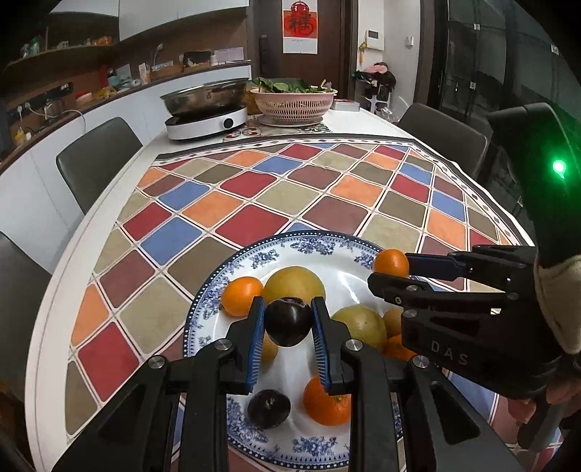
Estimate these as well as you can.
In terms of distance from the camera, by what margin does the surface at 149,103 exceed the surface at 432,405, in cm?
The extra depth of the surface at 149,103 over the surface at 432,405 is 115.4 cm.
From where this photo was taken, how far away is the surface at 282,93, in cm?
The z-distance from the camera to the surface at 282,93 is 44.4 cm.
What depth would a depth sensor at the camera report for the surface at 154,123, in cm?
The camera sees the surface at 154,123 at a depth of 132.9 cm.
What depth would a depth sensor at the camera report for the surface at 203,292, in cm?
The image puts the surface at 203,292 at a depth of 18.8 cm.
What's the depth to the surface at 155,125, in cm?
The range from the camera to the surface at 155,125 is 134.0 cm.
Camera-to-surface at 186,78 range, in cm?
The image puts the surface at 186,78 at a depth of 117.5 cm.
